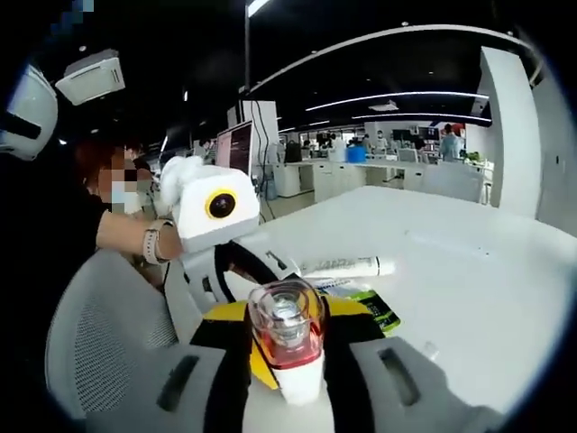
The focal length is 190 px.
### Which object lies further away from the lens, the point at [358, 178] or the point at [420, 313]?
point at [358, 178]

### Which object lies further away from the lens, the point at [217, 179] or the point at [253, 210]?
point at [253, 210]

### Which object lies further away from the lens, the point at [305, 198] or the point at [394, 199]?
point at [305, 198]

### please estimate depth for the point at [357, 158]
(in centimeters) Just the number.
264.1

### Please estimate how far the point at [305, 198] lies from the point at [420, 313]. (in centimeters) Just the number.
345.4

